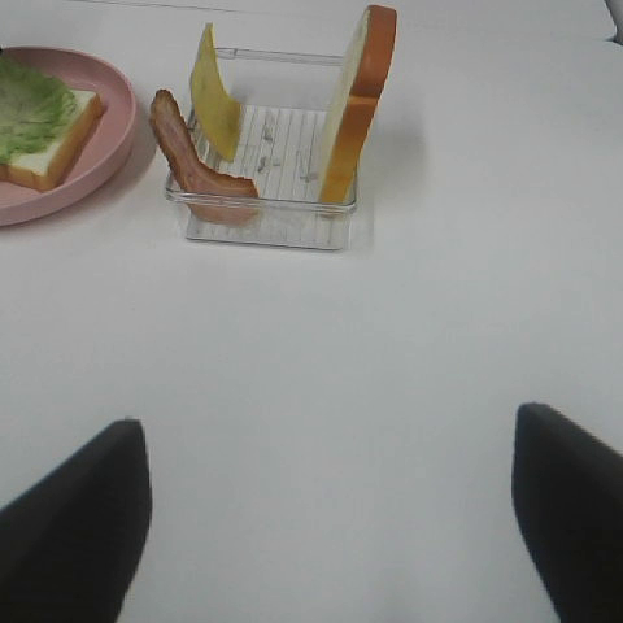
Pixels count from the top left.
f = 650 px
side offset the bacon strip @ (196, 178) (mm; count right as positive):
-82
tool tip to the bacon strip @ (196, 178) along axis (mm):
359
